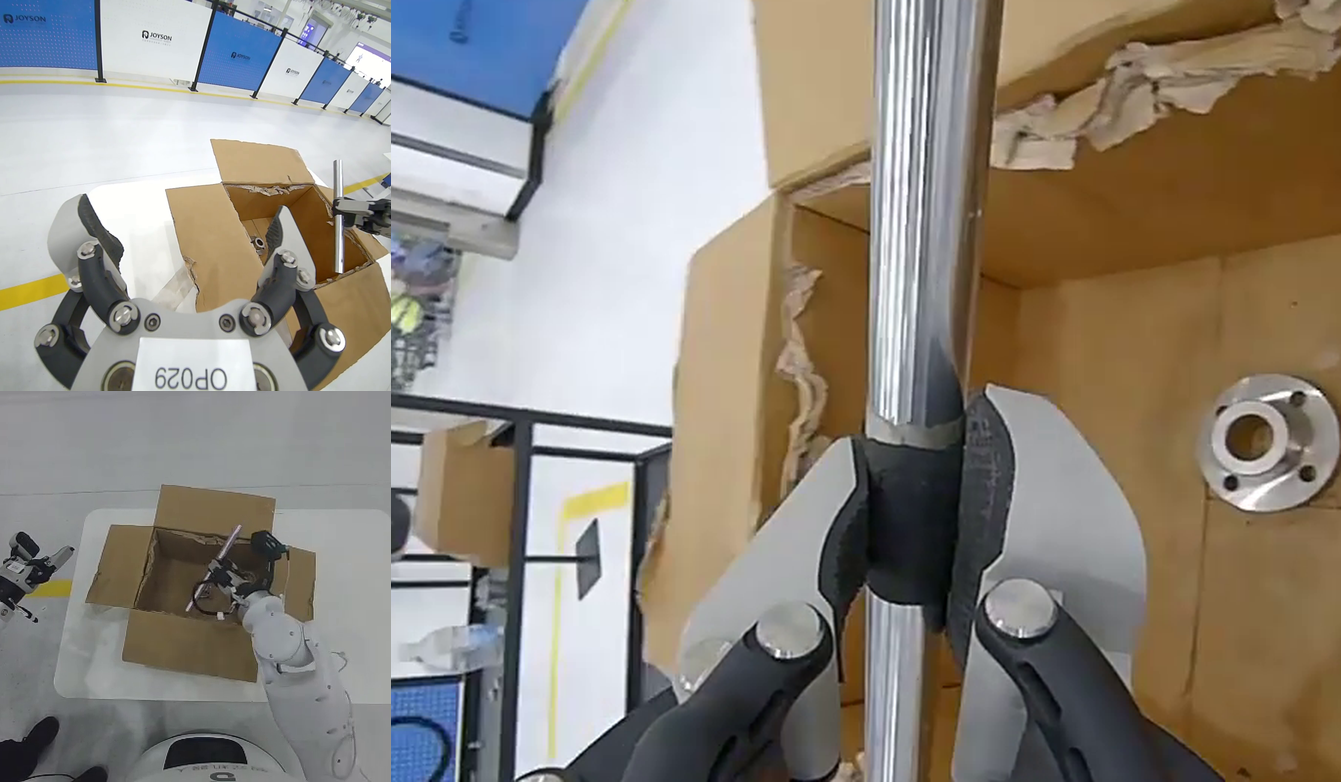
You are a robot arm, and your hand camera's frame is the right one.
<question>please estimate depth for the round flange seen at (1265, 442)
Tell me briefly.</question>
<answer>Depth: 28 cm.</answer>
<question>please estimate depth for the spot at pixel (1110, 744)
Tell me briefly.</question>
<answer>Depth: 7 cm.</answer>
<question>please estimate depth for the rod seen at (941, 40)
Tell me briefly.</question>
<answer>Depth: 9 cm.</answer>
